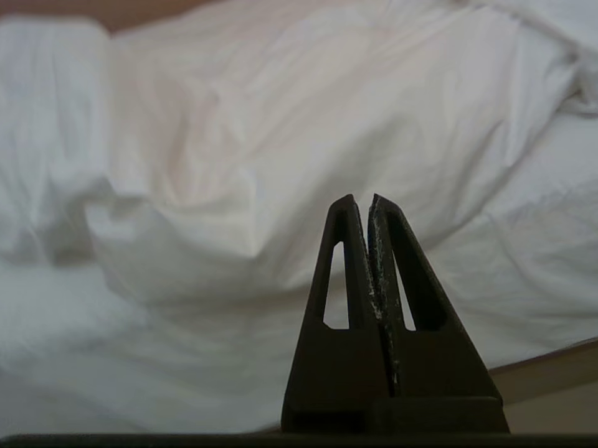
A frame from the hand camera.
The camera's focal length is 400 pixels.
Prompt: Depth ordering question: the spot at pixel (x=105, y=336) in front of the spot at pixel (x=171, y=164) relative to the camera?
Response: no

Prompt: Along the viewing direction, how far away is the spot at pixel (x=531, y=89)? Tell me briefly.
Response: Maybe 39.8 centimetres.

Prompt: Measure the straight-line distance from the spot at pixel (x=81, y=364) to the spot at pixel (x=531, y=89). Tell me briefly.
Response: Around 58.4 centimetres.

Prompt: Looking at this photo, would you say the spot at pixel (x=451, y=275) is nearer to the camera than the spot at pixel (x=81, y=364)?
Response: yes

